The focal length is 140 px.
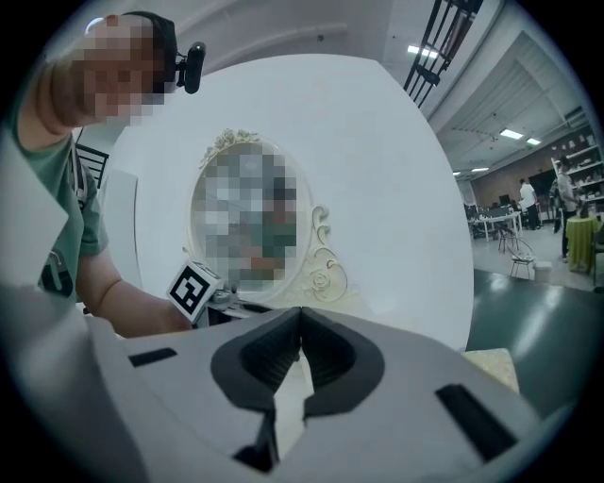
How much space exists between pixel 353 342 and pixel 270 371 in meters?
0.050

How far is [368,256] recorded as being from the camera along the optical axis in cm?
42.4

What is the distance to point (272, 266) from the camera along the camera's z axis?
1.572ft

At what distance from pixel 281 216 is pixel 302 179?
0.141 metres

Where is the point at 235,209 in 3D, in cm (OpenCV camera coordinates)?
(-25.2, -11.5, 50.8)

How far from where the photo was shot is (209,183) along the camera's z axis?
0.532 meters

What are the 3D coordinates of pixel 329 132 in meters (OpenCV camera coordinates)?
(0.103, -0.395, 0.445)

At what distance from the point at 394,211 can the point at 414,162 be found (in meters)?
0.228

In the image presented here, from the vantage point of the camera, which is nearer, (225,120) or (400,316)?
(400,316)

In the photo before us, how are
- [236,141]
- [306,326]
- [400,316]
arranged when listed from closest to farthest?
[306,326] → [400,316] → [236,141]

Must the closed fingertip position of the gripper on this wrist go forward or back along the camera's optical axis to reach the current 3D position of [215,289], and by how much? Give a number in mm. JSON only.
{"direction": "forward", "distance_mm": 66}

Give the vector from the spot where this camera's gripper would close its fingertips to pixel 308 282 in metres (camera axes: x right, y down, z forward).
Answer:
(0.027, 0.083, 0.336)

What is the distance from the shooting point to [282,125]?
464 mm

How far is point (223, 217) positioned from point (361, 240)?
0.515 metres

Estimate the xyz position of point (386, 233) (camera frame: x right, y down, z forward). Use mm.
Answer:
(273, -21, 420)

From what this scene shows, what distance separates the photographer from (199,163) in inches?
20.08

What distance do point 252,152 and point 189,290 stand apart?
0.523 m

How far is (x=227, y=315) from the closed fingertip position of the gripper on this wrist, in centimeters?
12.0

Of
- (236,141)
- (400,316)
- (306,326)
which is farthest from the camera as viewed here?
(236,141)

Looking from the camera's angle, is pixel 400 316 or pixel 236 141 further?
pixel 236 141

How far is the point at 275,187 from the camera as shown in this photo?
476mm

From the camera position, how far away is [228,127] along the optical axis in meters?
0.491

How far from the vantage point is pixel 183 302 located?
0.506 feet

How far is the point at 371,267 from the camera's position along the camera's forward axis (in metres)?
0.422

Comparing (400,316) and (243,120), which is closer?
(400,316)

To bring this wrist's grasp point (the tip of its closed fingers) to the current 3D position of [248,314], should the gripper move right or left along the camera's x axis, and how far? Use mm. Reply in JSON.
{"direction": "left", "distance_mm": 67}

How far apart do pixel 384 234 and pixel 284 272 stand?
1.134 ft
